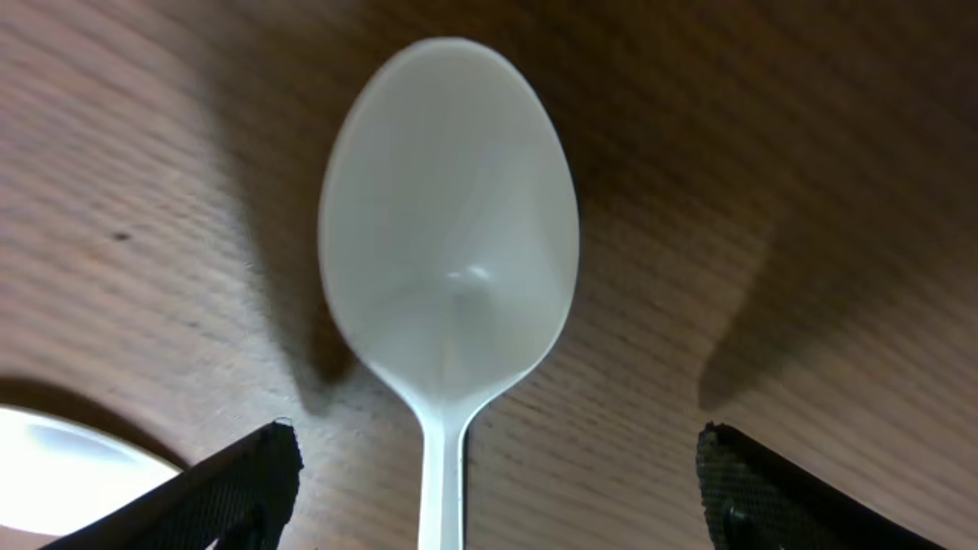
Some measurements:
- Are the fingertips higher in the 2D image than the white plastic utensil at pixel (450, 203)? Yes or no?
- no
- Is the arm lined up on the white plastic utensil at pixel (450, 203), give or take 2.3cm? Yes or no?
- no
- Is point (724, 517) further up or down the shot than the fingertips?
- down
